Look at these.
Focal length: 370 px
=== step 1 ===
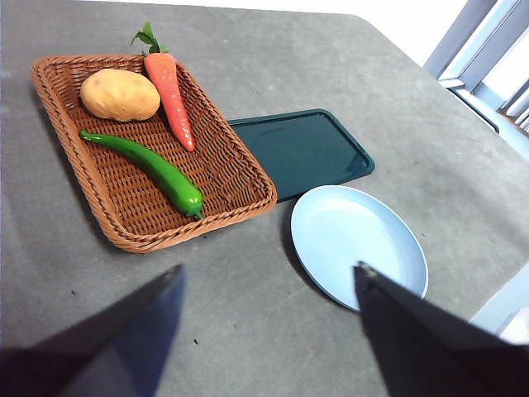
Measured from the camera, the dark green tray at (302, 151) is 0.601 m away.
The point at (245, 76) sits 0.687 m from the camera.
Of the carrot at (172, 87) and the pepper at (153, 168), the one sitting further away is the carrot.
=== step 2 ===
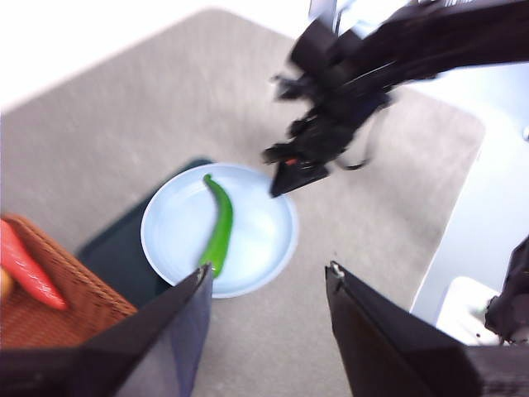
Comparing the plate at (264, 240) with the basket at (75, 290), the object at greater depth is the plate.
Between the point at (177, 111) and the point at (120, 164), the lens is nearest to the point at (120, 164).
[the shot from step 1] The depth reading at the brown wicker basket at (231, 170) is 0.465 m.
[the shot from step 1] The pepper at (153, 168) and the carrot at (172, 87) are 0.129 m apart.
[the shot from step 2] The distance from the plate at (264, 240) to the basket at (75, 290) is 0.259 m.
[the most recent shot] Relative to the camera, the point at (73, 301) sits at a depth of 0.464 m.
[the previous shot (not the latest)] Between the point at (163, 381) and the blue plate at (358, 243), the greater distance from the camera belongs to the blue plate at (358, 243).
